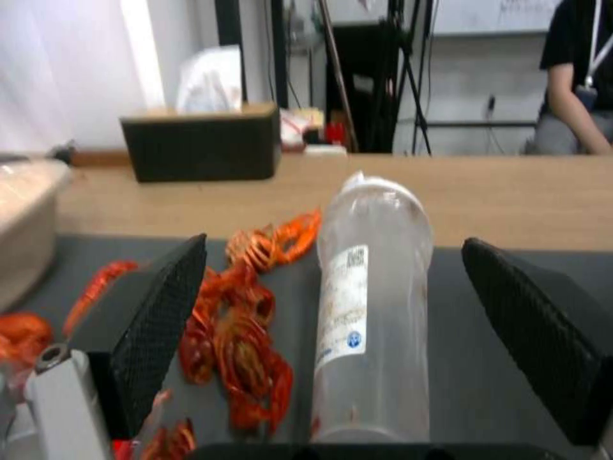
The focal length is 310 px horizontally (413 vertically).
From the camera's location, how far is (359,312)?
0.546 ft

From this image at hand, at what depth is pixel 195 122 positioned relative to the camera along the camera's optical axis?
45.0cm

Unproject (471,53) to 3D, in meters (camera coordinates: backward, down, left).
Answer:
(-2.101, -0.894, -1.113)

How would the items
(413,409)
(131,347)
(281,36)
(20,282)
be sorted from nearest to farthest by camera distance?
(131,347) < (413,409) < (20,282) < (281,36)

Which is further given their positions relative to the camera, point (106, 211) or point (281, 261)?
point (106, 211)

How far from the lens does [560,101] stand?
124.2 centimetres

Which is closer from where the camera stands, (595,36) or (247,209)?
(247,209)

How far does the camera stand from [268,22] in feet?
3.52

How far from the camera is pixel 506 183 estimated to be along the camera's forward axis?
43.8 cm

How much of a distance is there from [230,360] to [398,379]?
0.11 meters

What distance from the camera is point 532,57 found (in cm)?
207.1

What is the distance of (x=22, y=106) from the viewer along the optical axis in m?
0.58

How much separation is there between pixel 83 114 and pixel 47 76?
89mm

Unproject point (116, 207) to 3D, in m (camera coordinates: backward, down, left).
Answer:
(-0.438, -0.023, 0.272)

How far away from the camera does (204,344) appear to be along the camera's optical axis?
21.8cm

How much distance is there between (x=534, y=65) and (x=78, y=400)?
2.70 meters

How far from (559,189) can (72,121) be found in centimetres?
78.6
